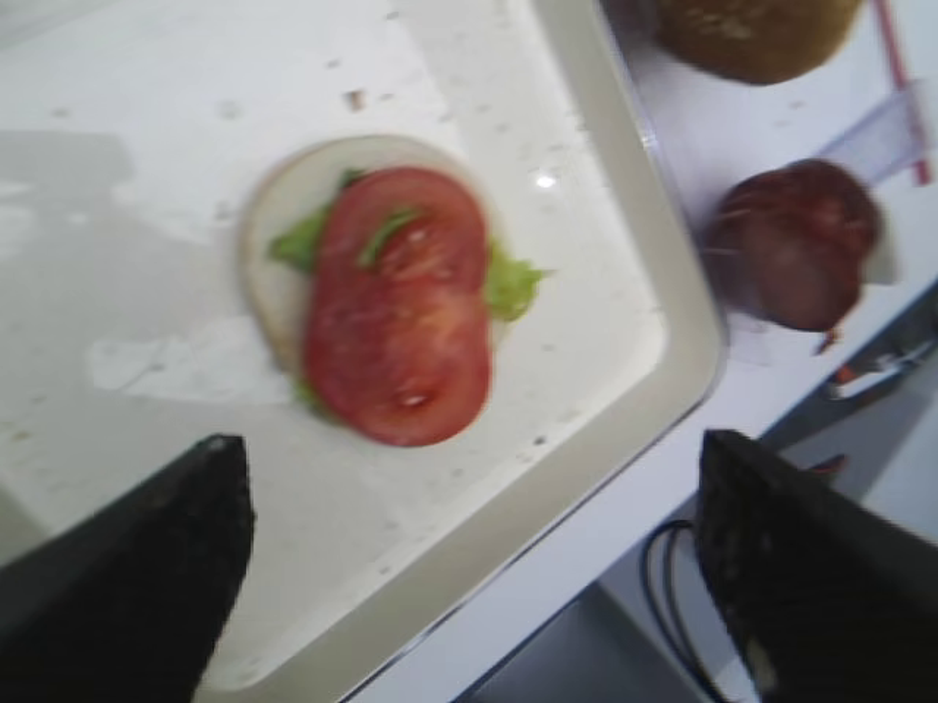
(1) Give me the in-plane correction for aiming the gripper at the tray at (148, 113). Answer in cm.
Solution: 9.3 centimetres left, 4.9 centimetres up.
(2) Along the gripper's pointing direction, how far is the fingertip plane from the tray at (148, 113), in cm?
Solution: Roughly 11.5 centimetres.
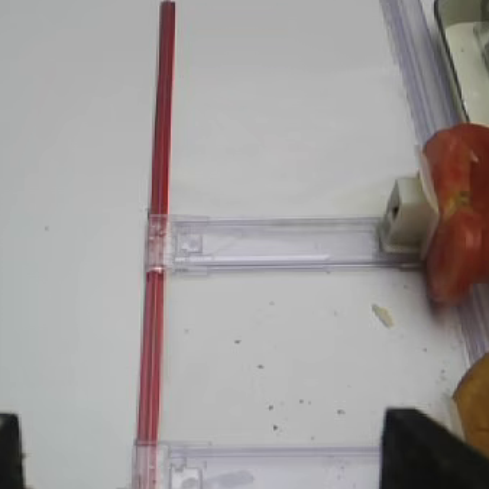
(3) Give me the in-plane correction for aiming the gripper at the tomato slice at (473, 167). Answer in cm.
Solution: 14.1 centimetres right, 0.0 centimetres up.
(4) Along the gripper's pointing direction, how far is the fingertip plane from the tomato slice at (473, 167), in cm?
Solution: Roughly 25.3 centimetres.
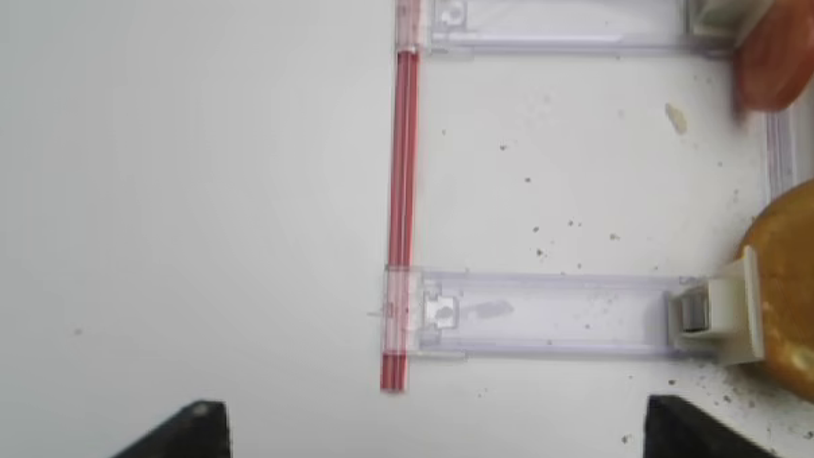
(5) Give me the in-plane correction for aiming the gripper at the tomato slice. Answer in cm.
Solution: 13.5 centimetres right, 5.9 centimetres up.
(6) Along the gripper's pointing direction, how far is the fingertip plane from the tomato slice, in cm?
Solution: Roughly 17.1 centimetres.
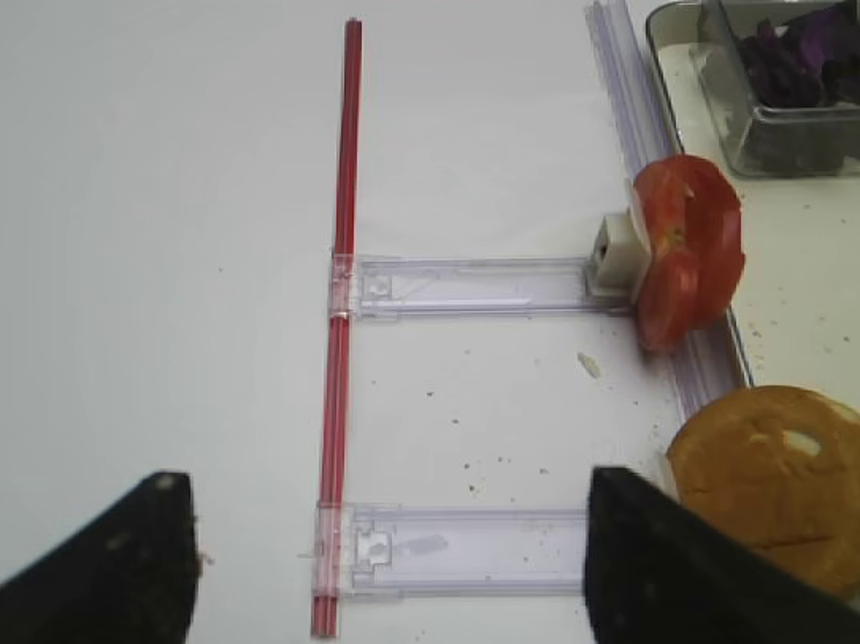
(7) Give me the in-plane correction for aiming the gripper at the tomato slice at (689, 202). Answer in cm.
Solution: 14.1 centimetres right, 0.0 centimetres up.
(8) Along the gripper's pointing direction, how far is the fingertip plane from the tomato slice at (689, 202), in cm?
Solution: Roughly 25.3 centimetres.
